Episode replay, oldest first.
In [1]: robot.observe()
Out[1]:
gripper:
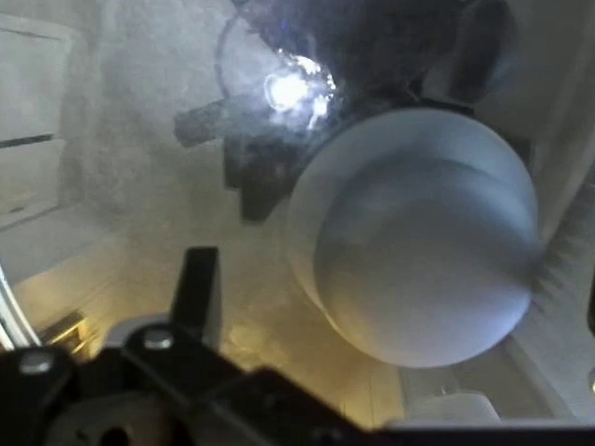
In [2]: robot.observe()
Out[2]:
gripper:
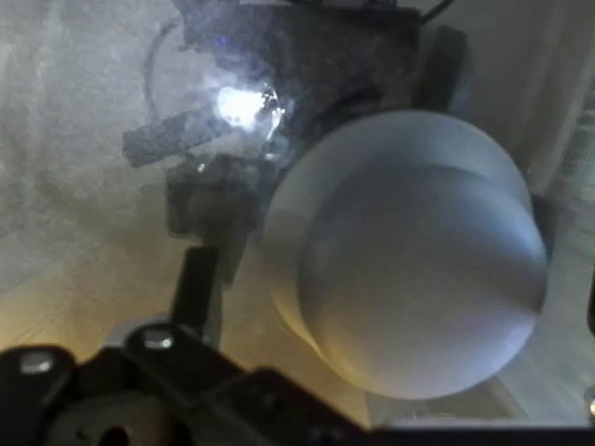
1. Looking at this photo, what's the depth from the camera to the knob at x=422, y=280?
0.132 m
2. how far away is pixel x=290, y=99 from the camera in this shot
0.183 m
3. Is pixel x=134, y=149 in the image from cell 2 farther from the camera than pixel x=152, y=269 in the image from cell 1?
No
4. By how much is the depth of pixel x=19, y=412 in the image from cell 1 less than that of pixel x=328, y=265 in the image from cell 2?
0.038 m
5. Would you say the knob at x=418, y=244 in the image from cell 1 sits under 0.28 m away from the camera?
Yes
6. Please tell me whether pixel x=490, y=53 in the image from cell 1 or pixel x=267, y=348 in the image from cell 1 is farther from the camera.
Pixel x=267, y=348 in the image from cell 1
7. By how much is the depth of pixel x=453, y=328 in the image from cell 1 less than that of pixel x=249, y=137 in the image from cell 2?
0.037 m
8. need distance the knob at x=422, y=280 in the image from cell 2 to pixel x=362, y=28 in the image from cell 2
0.077 m
